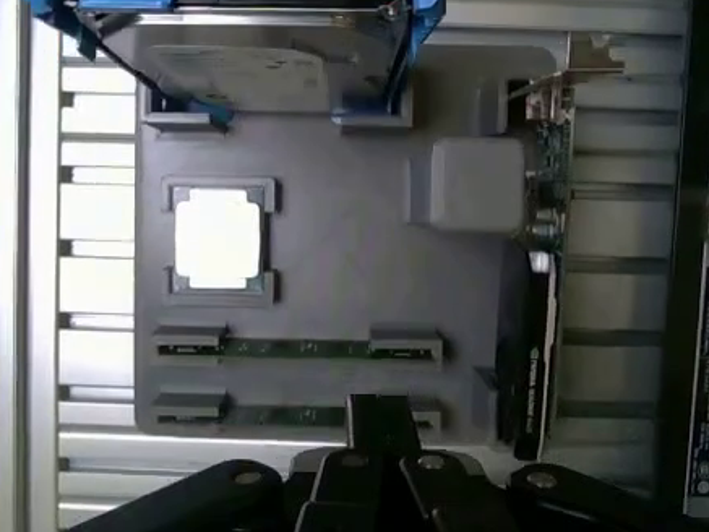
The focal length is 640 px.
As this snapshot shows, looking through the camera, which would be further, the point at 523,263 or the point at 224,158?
the point at 224,158

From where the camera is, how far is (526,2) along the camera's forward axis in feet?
1.09

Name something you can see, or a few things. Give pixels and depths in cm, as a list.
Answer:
- ram (296,346): 33.6 cm
- tray (346,273): 33.3 cm

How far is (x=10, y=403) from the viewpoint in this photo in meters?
0.34

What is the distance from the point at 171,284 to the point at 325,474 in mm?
233

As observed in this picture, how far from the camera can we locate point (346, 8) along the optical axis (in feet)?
0.58

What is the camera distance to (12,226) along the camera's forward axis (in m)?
0.34

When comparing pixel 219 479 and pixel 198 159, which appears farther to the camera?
pixel 198 159

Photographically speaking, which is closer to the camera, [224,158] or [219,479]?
[219,479]

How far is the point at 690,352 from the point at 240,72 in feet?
0.85

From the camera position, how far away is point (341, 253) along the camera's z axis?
1.090 ft

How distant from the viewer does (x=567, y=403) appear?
353mm

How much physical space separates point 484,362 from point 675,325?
9.7cm

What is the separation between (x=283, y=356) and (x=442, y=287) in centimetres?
9.0

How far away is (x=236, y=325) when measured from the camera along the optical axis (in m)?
0.34

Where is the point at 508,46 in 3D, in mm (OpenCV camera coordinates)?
(79, -113, 327)

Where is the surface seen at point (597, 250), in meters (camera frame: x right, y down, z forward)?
(0.130, -0.009, 0.346)

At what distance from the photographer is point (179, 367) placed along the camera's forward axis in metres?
0.34
